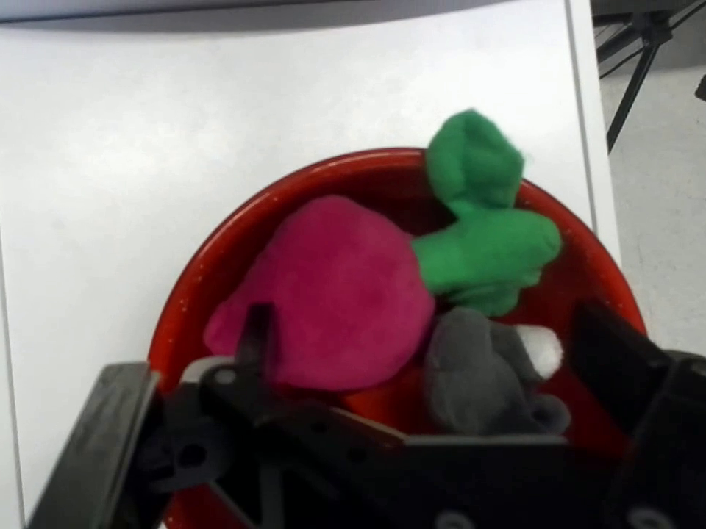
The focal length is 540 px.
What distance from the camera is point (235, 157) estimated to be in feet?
0.704

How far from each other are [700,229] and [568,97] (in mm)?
1128

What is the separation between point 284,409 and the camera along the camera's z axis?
0.314 feet

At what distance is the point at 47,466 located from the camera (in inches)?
7.88

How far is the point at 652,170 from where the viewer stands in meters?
1.150

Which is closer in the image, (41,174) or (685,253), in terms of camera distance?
(41,174)

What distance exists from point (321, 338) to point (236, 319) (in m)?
0.028

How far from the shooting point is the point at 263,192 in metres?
0.167

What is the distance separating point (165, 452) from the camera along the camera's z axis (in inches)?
4.28

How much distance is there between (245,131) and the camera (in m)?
0.216

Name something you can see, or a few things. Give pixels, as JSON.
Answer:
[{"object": "grey plush", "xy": [468, 378]}]

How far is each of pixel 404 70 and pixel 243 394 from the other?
0.165 metres

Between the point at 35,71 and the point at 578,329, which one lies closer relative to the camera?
the point at 578,329

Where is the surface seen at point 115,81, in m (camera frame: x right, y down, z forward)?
(-0.094, -0.072, 0.209)

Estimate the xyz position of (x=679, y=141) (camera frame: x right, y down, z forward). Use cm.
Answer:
(67.8, -25.7, 115.9)

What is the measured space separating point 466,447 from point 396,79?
0.168 metres

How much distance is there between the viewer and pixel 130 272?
207mm

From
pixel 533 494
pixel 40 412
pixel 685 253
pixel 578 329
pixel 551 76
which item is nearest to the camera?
pixel 533 494
